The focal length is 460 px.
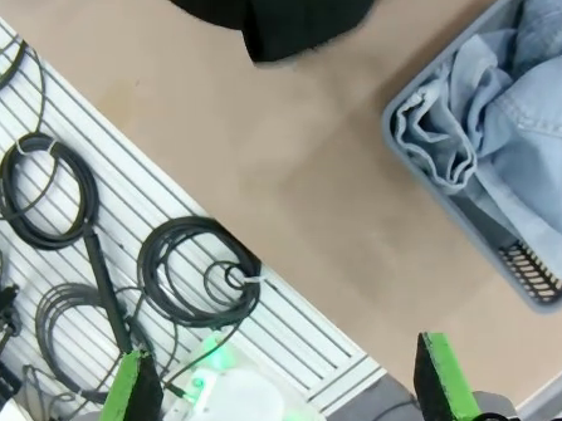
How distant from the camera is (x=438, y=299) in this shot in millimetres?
472

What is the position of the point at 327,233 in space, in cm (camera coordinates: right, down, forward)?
(4.7, 2.3, 46.7)

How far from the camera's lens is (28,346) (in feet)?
2.38

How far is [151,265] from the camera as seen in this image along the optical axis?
2.118 ft

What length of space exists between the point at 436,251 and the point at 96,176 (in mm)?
476

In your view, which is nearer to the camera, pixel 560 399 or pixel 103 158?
pixel 103 158

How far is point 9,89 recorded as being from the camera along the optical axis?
0.61 m

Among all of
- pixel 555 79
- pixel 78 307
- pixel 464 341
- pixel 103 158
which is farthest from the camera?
pixel 78 307

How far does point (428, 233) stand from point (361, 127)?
12.8 cm

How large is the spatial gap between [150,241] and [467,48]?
19.01 inches

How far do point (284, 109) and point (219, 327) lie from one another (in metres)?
0.36

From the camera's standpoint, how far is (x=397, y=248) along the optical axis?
0.46 metres

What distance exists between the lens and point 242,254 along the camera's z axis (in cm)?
62.0

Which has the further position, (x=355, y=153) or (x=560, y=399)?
(x=560, y=399)

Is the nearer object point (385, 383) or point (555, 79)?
point (555, 79)

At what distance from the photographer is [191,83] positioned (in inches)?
17.46

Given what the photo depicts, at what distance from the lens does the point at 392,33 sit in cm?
40.8

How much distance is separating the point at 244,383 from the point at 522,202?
0.49m

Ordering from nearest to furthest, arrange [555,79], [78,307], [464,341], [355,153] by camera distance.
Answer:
[555,79] → [355,153] → [464,341] → [78,307]

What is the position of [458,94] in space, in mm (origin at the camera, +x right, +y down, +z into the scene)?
(141, -95, 343)

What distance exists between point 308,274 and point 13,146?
1.589 feet

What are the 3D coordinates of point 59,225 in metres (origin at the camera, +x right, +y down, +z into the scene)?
(-0.345, 0.018, 0.659)

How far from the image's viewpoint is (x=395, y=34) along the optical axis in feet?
1.34
